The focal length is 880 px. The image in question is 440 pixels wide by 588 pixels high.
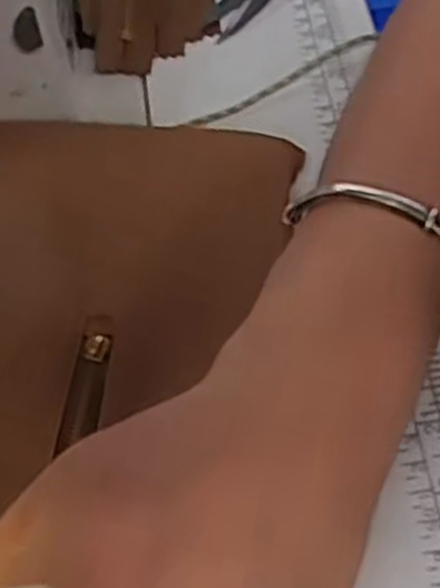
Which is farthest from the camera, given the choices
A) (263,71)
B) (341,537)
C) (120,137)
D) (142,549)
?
(263,71)

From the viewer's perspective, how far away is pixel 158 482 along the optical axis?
223 millimetres

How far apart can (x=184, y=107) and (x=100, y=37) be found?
0.056 m

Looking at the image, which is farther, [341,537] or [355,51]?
[355,51]

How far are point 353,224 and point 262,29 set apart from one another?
180 mm

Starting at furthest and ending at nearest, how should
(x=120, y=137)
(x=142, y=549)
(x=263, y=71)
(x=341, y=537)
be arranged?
(x=263, y=71) > (x=120, y=137) > (x=341, y=537) > (x=142, y=549)

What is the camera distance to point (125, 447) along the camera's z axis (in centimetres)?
23.5

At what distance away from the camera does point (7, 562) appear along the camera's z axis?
0.743 ft

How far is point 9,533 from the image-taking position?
0.779ft

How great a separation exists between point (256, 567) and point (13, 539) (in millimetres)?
66

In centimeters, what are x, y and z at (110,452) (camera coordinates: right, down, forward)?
(-2.9, 4.2, 23.5)

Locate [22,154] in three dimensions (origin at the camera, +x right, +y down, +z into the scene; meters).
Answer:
(-0.079, -0.056, 0.352)

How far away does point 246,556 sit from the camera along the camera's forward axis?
0.709 ft

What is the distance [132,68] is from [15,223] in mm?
105

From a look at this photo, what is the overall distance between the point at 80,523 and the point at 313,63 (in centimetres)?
25.3

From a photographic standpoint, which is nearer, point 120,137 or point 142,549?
point 142,549

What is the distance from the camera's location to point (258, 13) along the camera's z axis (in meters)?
0.417

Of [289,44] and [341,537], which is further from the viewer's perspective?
[289,44]

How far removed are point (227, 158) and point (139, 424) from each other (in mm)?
154

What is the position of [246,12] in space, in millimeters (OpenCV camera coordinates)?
(13, -134, 417)

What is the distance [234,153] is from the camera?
0.361 meters

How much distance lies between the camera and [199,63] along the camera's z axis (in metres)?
0.409

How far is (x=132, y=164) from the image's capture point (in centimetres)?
36.0
